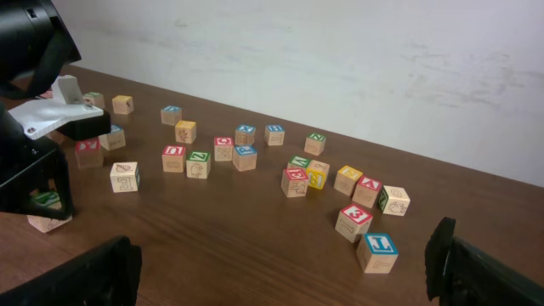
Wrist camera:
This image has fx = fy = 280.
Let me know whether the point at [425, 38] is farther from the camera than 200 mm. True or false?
True.

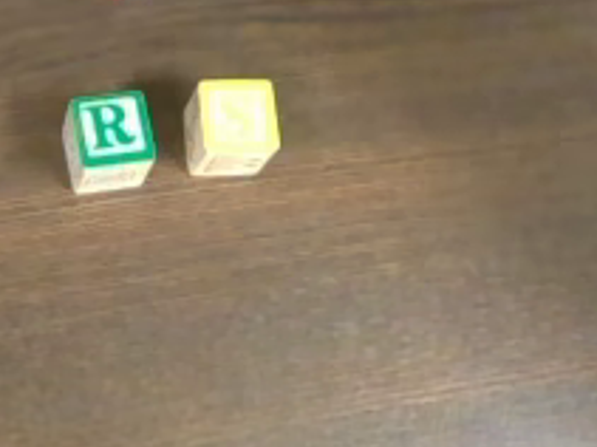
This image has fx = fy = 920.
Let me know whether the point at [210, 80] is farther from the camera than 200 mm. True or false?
True.

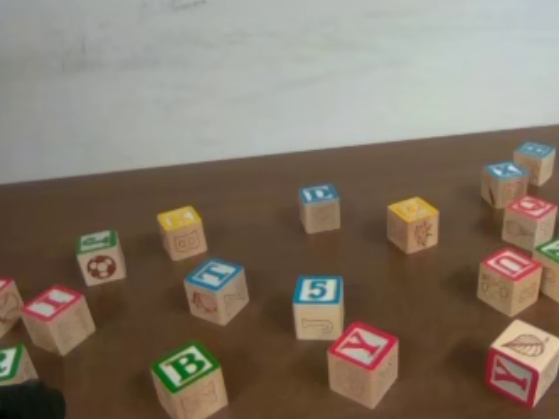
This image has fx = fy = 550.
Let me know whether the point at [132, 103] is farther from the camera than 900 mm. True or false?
False.

